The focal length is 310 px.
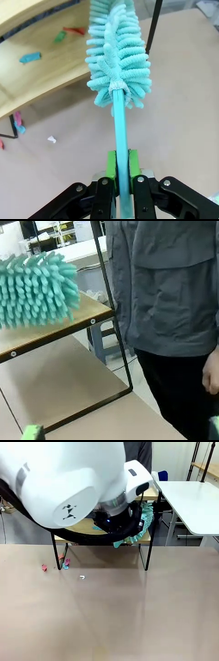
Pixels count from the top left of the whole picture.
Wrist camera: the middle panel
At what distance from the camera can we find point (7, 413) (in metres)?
0.564

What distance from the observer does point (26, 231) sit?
6076 millimetres

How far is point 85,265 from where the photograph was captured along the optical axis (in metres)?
1.981

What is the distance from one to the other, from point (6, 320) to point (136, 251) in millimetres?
301

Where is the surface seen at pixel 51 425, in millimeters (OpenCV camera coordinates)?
(-98, 161, 502)

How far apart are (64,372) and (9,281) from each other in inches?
11.77

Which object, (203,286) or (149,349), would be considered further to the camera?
(149,349)

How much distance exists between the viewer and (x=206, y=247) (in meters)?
0.536

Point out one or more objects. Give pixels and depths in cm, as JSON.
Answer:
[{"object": "shelf", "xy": [45, 324], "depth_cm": 44.2}, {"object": "grey jacket", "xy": [192, 254], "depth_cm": 54.6}]

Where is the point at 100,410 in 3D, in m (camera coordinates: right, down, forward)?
(-0.015, 0.137, 0.519)

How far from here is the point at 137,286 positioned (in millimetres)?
664

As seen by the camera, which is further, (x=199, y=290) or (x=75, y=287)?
(x=199, y=290)

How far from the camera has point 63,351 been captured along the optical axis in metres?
0.746

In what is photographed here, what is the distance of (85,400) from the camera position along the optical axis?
1.820 ft

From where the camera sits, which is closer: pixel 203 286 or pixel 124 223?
pixel 203 286

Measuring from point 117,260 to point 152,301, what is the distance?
0.493 feet

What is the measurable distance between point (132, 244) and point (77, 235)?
5040 mm

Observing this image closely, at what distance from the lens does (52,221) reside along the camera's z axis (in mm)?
5258
